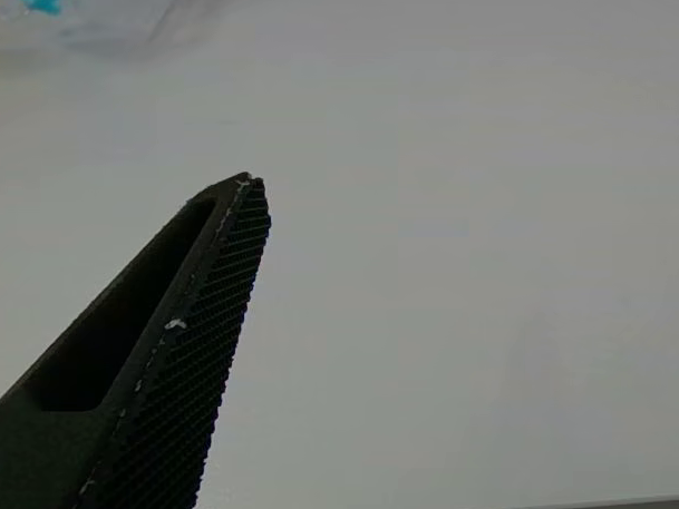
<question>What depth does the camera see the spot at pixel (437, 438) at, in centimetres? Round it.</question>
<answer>27 cm</answer>
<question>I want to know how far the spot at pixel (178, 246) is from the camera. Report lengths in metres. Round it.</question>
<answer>0.11 m</answer>
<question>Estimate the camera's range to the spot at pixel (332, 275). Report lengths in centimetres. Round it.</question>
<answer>34 cm</answer>
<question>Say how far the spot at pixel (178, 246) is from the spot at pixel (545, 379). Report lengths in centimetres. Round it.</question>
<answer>20 cm</answer>
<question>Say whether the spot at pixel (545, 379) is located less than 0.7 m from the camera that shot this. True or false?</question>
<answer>True</answer>
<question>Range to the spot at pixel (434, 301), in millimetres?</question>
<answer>312 mm</answer>
